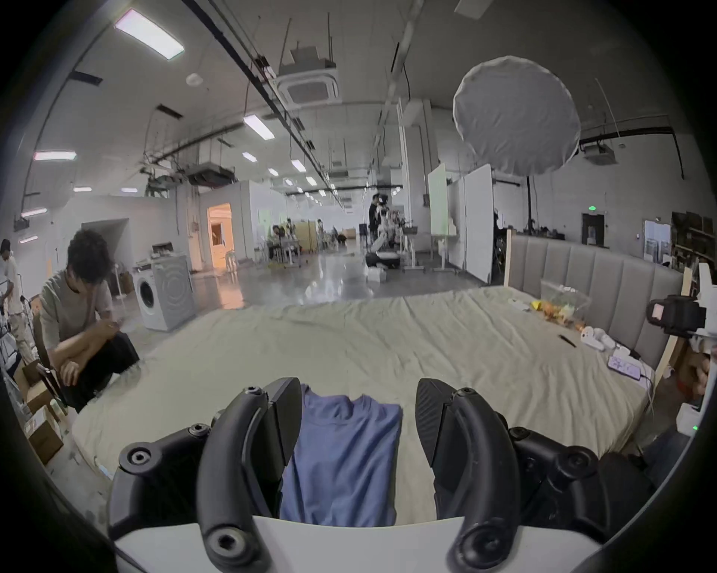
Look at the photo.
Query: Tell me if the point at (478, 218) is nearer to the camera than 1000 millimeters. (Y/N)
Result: N
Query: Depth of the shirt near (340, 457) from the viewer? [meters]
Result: Around 0.309 meters
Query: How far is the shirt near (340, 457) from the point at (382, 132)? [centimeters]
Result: Around 821.3 centimeters
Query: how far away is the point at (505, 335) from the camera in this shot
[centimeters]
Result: Around 65.8 centimeters
